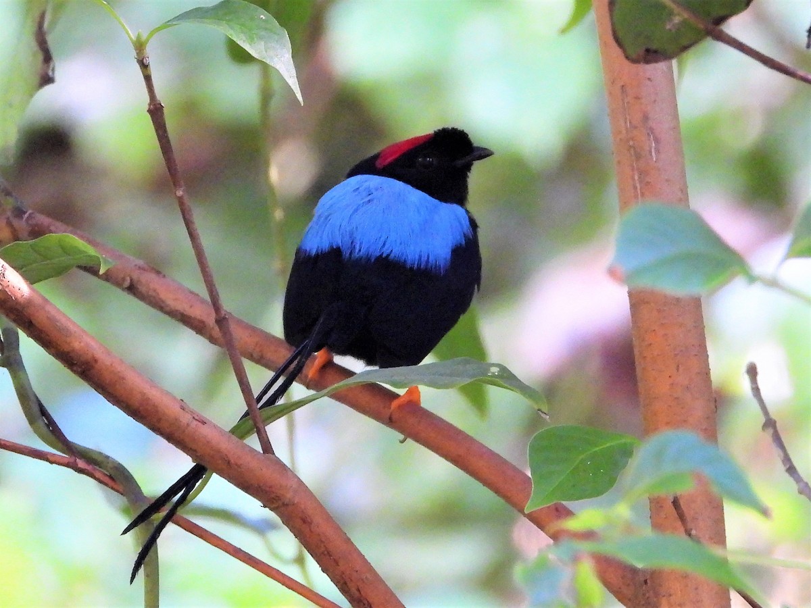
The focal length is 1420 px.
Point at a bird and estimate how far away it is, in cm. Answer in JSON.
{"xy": [372, 275], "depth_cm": 49.7}
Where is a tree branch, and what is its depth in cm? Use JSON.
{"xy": [200, 252], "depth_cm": 37.4}
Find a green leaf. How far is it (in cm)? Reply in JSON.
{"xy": [411, 378], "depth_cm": 38.1}
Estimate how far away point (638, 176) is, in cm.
43.0
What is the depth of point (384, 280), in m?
0.497
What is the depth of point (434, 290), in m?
0.504
